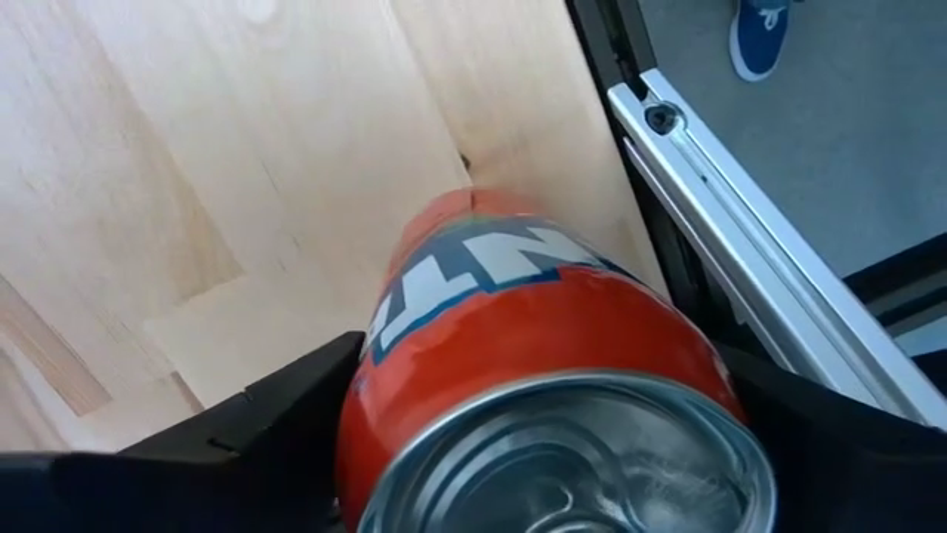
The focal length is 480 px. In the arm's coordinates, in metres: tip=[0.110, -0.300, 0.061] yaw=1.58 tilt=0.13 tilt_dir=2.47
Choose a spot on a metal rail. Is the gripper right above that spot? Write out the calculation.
Metal rail: pixel (755, 253)
Going straight down, the gripper lands at: (521, 354)
Gap right in the picture ≈ 0.072 m
Gap up in the picture ≈ 0.015 m
Picture right, in the arm's axes = (cos(yaw), sin(yaw)) = (cos(1.58), sin(1.58)) = (-0.009, 1.000)
Picture up, in the arm's axes = (-sin(yaw), cos(yaw)) = (-1.000, -0.009)
Move = gap right * picture right + gap up * picture up = 0.072 * (-0.009, 1.000) + 0.015 * (-1.000, -0.009) = (-0.016, 0.072) m
Goal = tip + move = (0.110, -0.300) + (-0.016, 0.072) = (0.094, -0.228) m
Distance to move = sqrt((-0.016)^2 + 0.072^2) = 0.074 m
Lined up (within 0.02 m)? 0.074 >= 0.02, so no
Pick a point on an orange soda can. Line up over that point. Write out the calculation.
Orange soda can: pixel (534, 369)
Going straight down, the gripper lands at: (521, 354)
Gap right in the picture ≈ -0.008 m, after correcting for the viewing angle (in raw pixels, the point is right of the landing spot)
Gap up in the picture ≈ 0.020 m, after correcting for the viewing angle (in raw pixels, the point is below the landing spot)
Picture right, in the arm's axes = (cos(yaw), sin(yaw)) = (cos(1.58), sin(1.58)) = (-0.009, 1.000)
Picture up, in the arm's axes = (-sin(yaw), cos(yaw)) = (-1.000, -0.009)
Move = gap right * picture right + gap up * picture up = -0.008 * (-0.009, 1.000) + 0.020 * (-1.000, -0.009) = (-0.020, -0.008) m
Goal = tip + move = (0.110, -0.300) + (-0.020, -0.008) = (0.090, -0.308) m
Distance to move = sqrt((-0.020)^2 + (-0.008)^2) = 0.022 m
Already lined up (within 0.02 m)? 0.022 >= 0.02, so no
